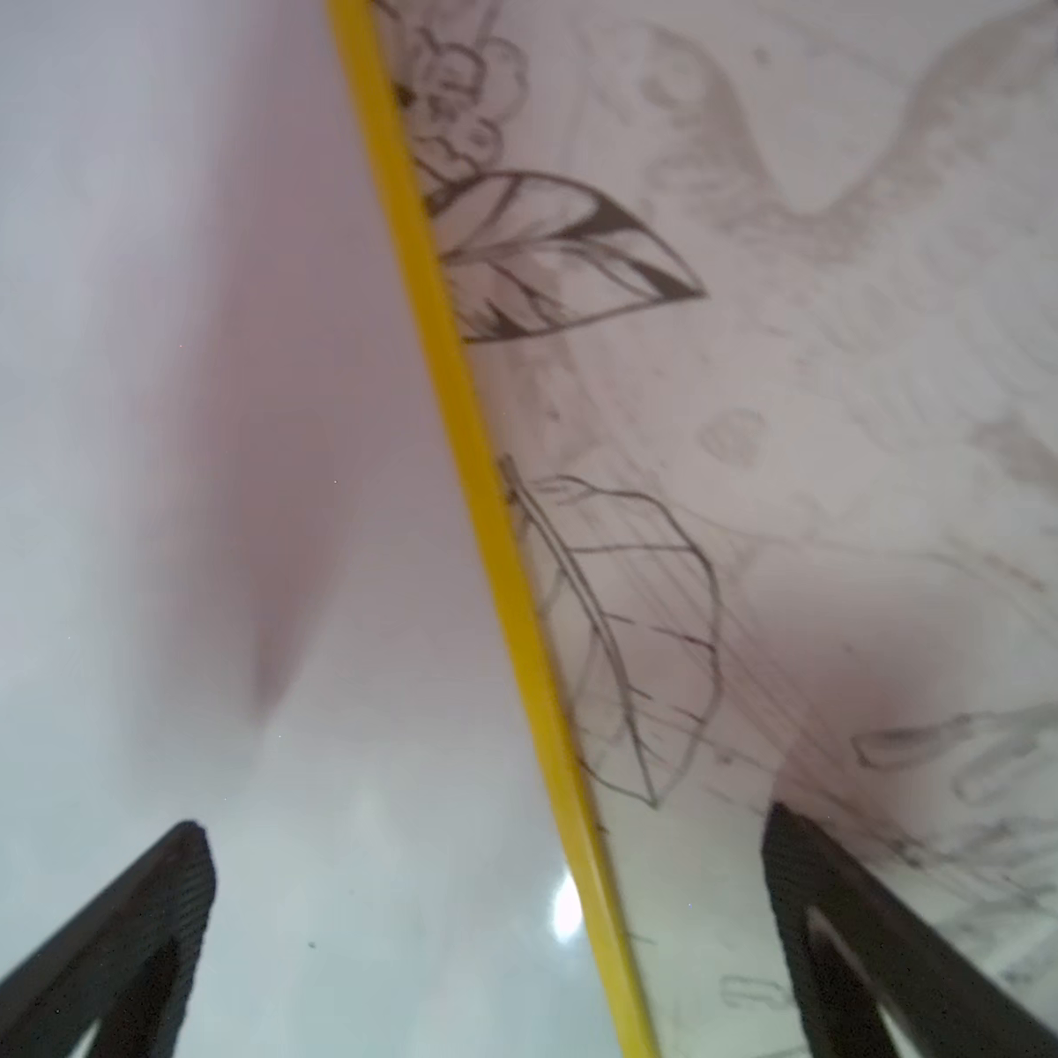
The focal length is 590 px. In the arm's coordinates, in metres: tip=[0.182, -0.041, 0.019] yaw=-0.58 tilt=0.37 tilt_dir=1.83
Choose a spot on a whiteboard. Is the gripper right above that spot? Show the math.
Whiteboard: at (114, 459)
Spot straight below the gripper: (514, 798)
Gap right in the picture ≈ -0.080 m
Gap up in the picture ≈ 0.055 m
Picture right, in the arm's axes = (cos(yaw), sin(yaw)) = (cos(-0.58), sin(-0.58)) = (0.836, -0.548)
Picture up, in the arm's axes = (-sin(yaw), cos(yaw)) = (0.548, 0.836)
Move = gap right · picture right + gap up · picture up = -0.080 · (0.836, -0.548) + 0.055 · (0.548, 0.836) = (-0.037, 0.090) m
Target = tip + move = (0.182, -0.041) + (-0.037, 0.090) = (0.145, 0.049) m
Length of the move = √((-0.037)² + 0.090²) = 0.097 m
Lined up (within 0.02 m)? 0.097 ≥ 0.02, so no
